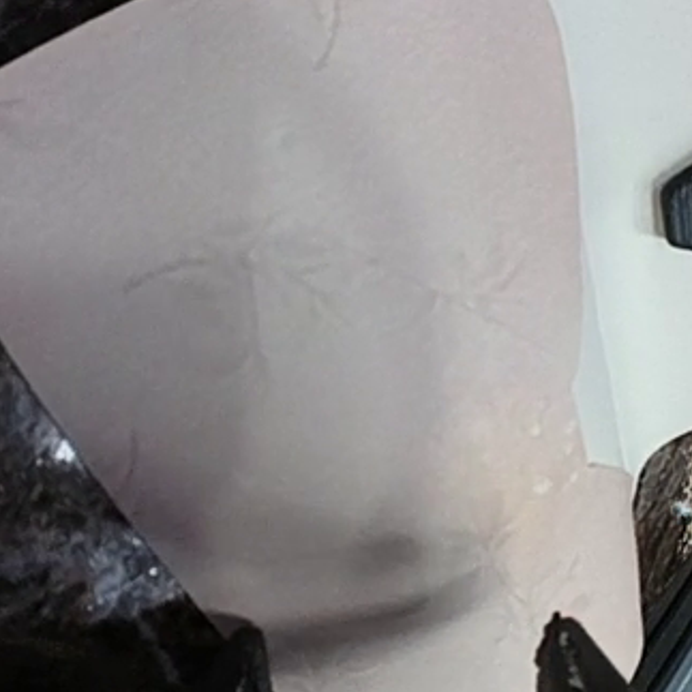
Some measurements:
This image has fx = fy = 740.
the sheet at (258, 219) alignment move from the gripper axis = Left 2 cm, up 6 cm.
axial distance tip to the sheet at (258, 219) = 2 cm.
